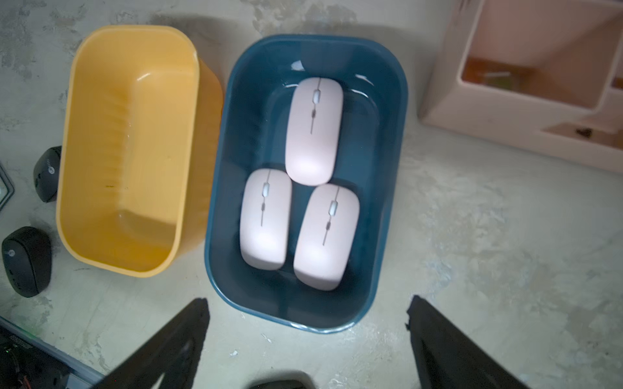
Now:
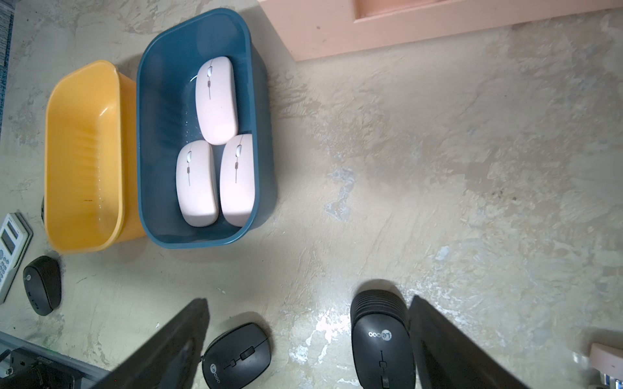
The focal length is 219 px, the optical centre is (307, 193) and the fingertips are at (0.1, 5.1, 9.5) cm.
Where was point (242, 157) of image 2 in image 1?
[337, 217]
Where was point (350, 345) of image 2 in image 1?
out of view
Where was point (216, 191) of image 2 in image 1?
[288, 240]
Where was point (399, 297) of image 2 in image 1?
out of view
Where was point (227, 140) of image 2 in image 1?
[316, 184]
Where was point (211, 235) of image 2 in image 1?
[276, 289]
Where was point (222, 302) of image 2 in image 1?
[265, 350]
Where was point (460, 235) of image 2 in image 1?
[543, 369]
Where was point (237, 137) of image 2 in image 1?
[330, 186]
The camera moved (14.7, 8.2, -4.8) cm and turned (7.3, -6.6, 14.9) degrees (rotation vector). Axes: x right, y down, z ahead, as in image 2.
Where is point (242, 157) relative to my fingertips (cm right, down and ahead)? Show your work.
In image 1: (337, 217)
Lens distortion: small
With the camera's turn undone = (337, 217) rotated by (-7.3, 6.6, -14.9) degrees = (373, 234)
Shift in x = 373 - 242 = 131 px
Pixels from centre = 373 - 307 = 66 px
Depth = (focal length × move right - pixels from centre × move ahead) / shift = (219 × 14.7 - 66 × (-4.8)) / 131 = (3219.3 - (-316.8)) / 131 = 3536.1 / 131 = 27.0 cm
Right of the camera ≈ -8.0 cm
Down from the camera ≈ -4.1 cm
From the fingertips = (right, down, depth) - fingertips = (-8.0, -4.1, 27.0) - (0.1, 5.1, 9.5) = (-8.1, -9.2, 17.5) cm
Between the fingers? no
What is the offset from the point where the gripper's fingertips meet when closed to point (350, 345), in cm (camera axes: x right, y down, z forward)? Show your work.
In image 1: out of view, so can't triangulate
Estimated depth ≈ 24.5 cm
Right of the camera ≈ 4.8 cm
Down from the camera ≈ 15.9 cm
From the fingertips = (right, down, depth) - fingertips = (4.8, 15.9, 24.5) - (0.1, 5.1, 9.5) = (4.7, 10.8, 15.0) cm
Between the fingers? no
